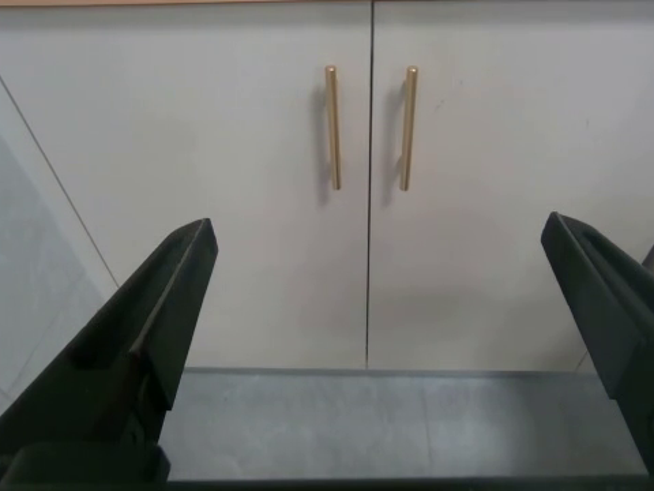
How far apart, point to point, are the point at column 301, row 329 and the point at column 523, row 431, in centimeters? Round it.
Roughly 48 cm
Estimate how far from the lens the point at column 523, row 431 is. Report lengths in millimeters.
Roughly 831 mm
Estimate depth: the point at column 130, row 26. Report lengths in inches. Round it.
Roughly 17 in
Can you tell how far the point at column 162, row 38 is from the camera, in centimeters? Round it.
Roughly 43 cm
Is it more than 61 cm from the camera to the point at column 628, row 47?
No
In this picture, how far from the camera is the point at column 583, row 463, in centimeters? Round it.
Roughly 78 cm
